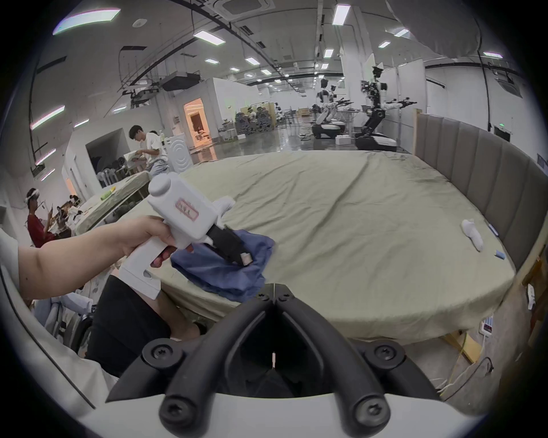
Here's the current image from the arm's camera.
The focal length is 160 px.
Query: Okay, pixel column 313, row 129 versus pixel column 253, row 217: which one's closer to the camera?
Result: Of pixel column 313, row 129 and pixel column 253, row 217, the shallower in depth is pixel column 253, row 217.
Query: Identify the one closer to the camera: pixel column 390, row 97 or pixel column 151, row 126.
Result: For pixel column 390, row 97 versus pixel column 151, row 126, closer to the camera is pixel column 390, row 97.
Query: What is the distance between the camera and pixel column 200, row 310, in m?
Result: From the viewpoint of this photo, pixel column 200, row 310 is 0.35 m away.
